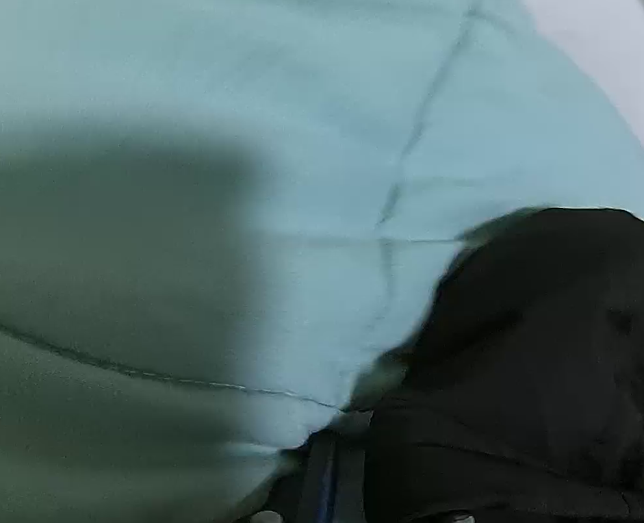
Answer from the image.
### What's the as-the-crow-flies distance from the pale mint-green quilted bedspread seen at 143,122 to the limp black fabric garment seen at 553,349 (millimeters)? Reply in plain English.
The straight-line distance between the pale mint-green quilted bedspread seen at 143,122 and the limp black fabric garment seen at 553,349 is 136mm.

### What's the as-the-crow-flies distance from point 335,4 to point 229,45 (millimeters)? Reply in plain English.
The straight-line distance between point 335,4 and point 229,45 is 54mm.

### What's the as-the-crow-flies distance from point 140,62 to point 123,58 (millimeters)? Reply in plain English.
The straight-line distance between point 140,62 and point 123,58 is 5mm.

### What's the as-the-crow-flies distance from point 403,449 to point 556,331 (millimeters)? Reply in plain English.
The straight-line distance between point 403,449 and point 556,331 is 68mm.

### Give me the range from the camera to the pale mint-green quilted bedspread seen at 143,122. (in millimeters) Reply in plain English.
The camera is separated from the pale mint-green quilted bedspread seen at 143,122 by 85mm.

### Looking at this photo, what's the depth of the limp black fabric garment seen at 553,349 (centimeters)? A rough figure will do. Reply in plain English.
From the viewpoint of this photo, the limp black fabric garment seen at 553,349 is 11cm away.

